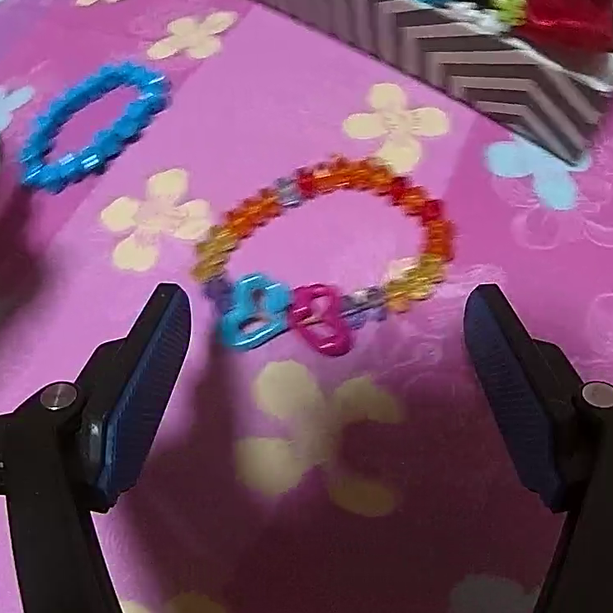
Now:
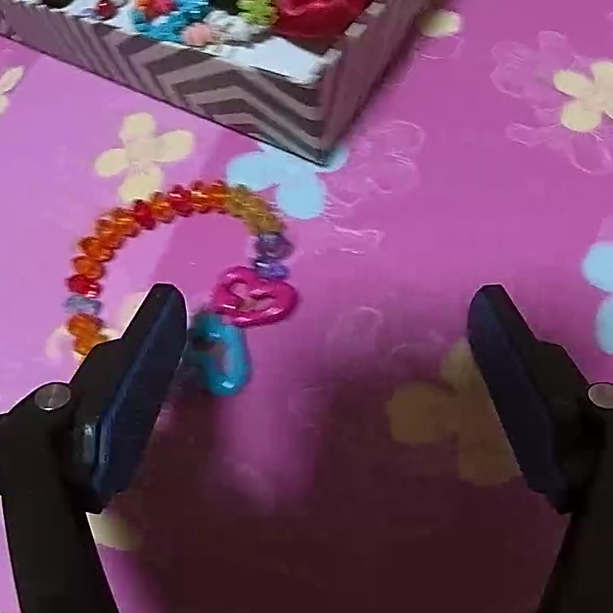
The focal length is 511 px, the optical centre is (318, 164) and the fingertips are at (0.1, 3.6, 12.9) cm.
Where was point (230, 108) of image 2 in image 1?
[503, 97]
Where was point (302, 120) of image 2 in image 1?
[582, 121]
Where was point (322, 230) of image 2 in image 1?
[576, 222]
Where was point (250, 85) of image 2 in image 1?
[545, 81]
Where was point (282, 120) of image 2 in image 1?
[560, 117]
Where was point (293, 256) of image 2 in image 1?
[553, 242]
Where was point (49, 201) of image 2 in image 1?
[289, 154]
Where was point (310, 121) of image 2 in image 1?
[589, 123]
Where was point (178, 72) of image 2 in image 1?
[458, 53]
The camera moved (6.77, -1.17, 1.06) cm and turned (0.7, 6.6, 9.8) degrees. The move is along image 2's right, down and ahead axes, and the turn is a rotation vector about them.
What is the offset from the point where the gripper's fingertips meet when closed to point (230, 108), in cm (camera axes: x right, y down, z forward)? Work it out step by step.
Same point in image 1: (503, 97)
Lens distortion: small
With the camera's turn undone = (503, 97) rotated by (-0.7, -6.6, -9.8) degrees = (426, 81)
Shift in x = 426 - 230 = 196 px
Pixels from centre = 426 - 318 = 108 px
Depth = (focal length * move right - pixels from centre * move ahead) / shift = (511 * 6.77 - 108 * 1.06) / 196 = (3459.47 - 114.48) / 196 = 3344.99 / 196 = 17.1 cm
Right of the camera = (x - centre x) * depth / focal length = (230 - 318) * 17.1 / 511 = -2.9 cm
Down from the camera = (y - centre y) * depth / focal length = (108 - 164) * 17.1 / 511 = -1.9 cm
From the fingertips = (right, down, depth) - fingertips = (-2.9, -1.9, 17.1) - (0.1, 3.6, 12.9) = (-3.0, -5.5, 4.2) cm
If I closed now, would that point be between the fingertips? no
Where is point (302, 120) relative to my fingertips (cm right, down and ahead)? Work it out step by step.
Same point in image 1: (582, 121)
Lens distortion: too large to triangulate
Depth ≈ 14.5 cm
Right of the camera = (x - centre x) * depth / focal length = (302 - 318) * 14.5 / 511 = -0.5 cm
Down from the camera = (y - centre y) * depth / focal length = (120 - 164) * 14.5 / 511 = -1.2 cm
From the fingertips = (right, down, depth) - fingertips = (-0.5, -1.2, 14.5) - (0.1, 3.6, 12.9) = (-0.6, -4.8, 1.6) cm
If I closed now, would that point be between the fingertips? no
